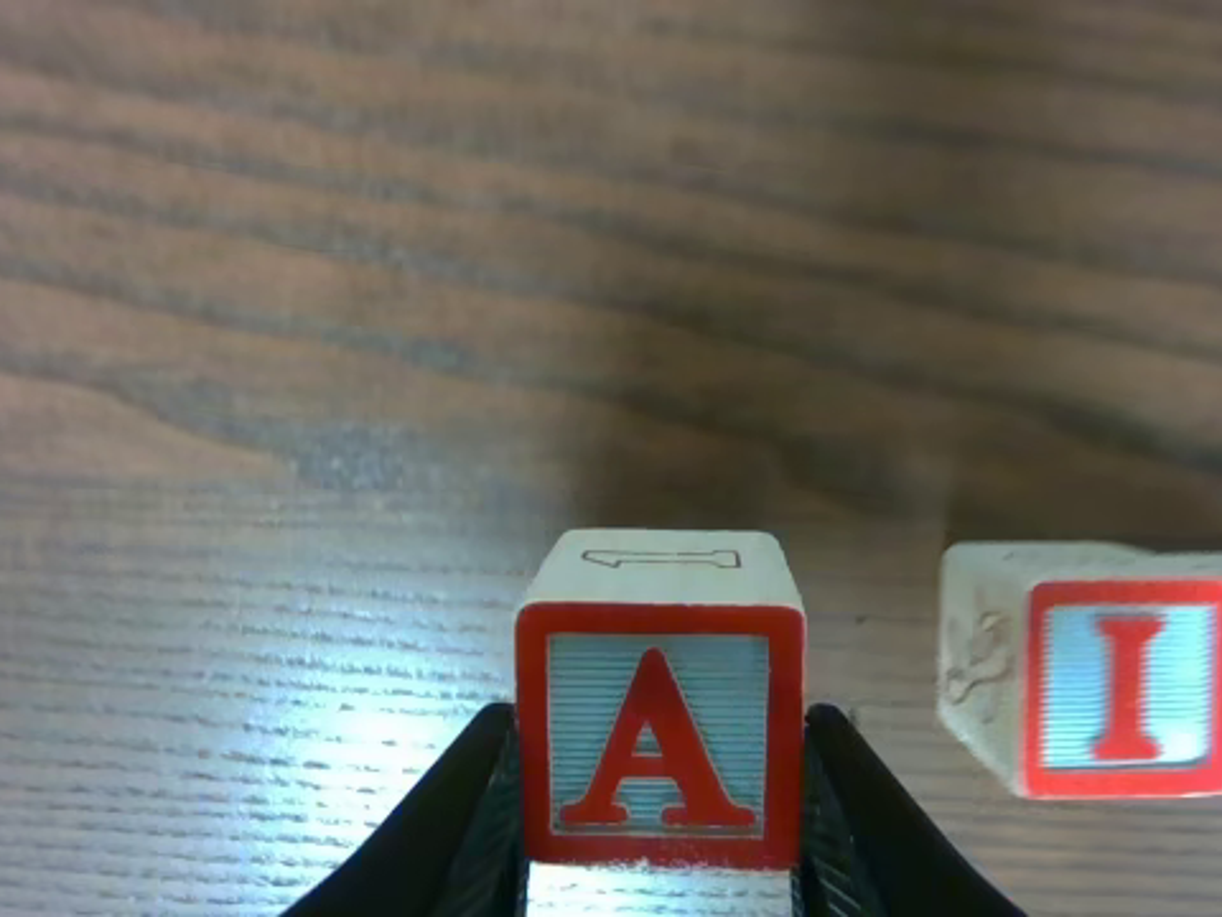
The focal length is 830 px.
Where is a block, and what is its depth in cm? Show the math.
Position in the image: (660, 622)
Opposite edges: (518, 699), (803, 699)
Size in pixels = 803 - 518 = 285 px
True size: about 2.9 cm
Depth = focal length * true size / size in pixels = 830 * 2.9 / 285 = 8.4 cm
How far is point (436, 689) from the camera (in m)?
0.137
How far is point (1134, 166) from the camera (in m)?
0.135
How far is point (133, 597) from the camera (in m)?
0.135
